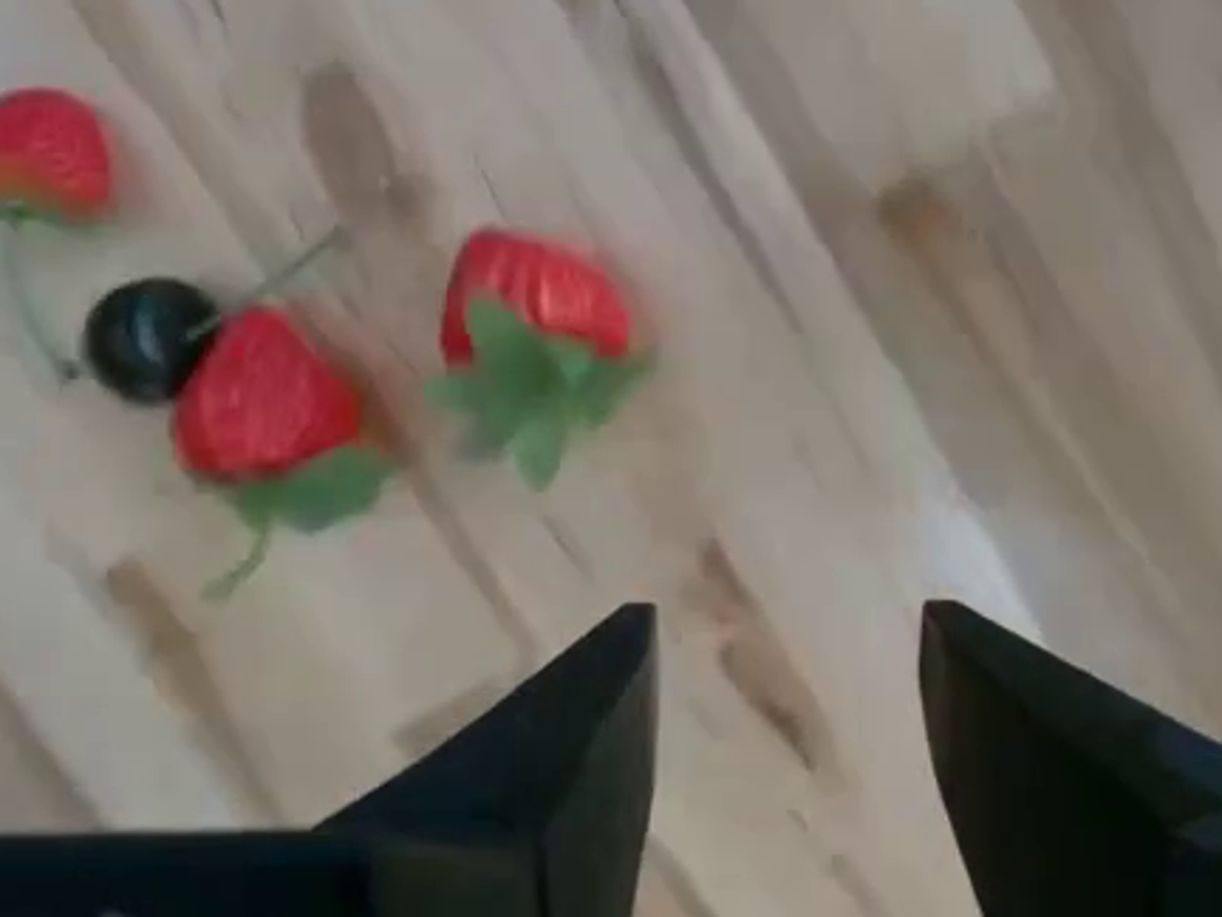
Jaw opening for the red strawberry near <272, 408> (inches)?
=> Approximately 1 inch.
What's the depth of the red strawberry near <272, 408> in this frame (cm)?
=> Approximately 16 centimeters.
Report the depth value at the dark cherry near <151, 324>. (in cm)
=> Approximately 17 centimeters.
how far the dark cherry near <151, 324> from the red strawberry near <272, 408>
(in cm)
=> Approximately 3 centimeters.
